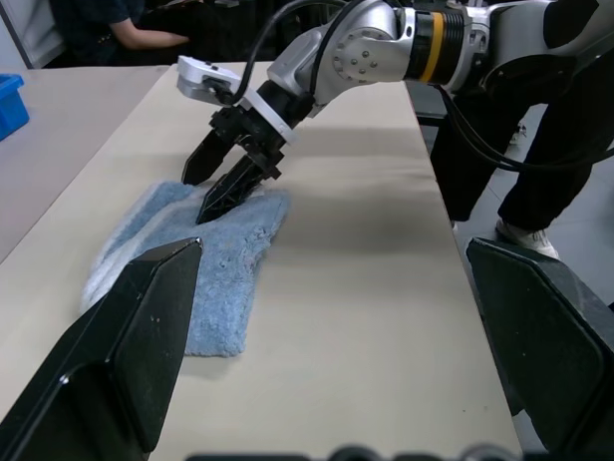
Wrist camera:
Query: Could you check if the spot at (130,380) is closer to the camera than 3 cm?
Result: No.
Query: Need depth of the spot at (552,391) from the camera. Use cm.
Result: 7.0 cm.
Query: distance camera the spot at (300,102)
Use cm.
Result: 34.7 cm.
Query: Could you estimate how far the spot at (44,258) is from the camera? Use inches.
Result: 12.5 in.
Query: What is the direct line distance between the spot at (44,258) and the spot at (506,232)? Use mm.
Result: 1104 mm.
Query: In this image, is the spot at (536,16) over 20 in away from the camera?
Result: No.
